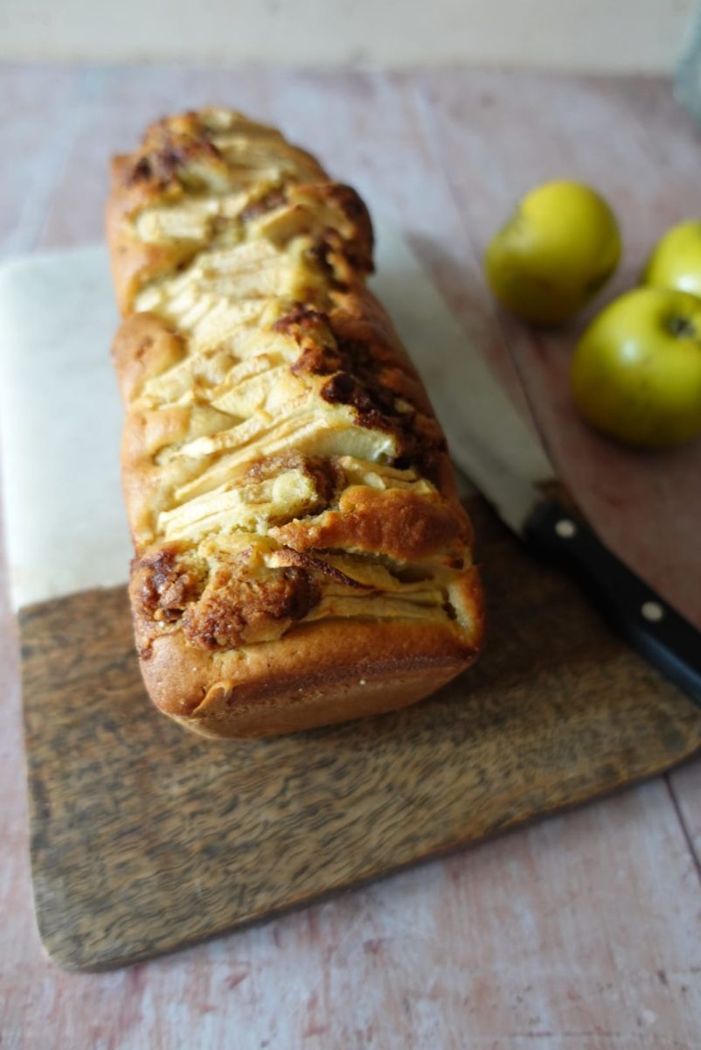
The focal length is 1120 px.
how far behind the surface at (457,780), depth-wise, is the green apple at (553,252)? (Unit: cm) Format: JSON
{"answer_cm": 10.9}

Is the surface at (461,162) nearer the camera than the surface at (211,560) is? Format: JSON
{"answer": false}

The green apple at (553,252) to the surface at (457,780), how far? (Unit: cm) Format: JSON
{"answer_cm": 24.8}

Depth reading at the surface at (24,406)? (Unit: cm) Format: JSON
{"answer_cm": 49.5}

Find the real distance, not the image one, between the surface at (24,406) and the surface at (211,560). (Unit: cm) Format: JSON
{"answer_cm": 17.6}

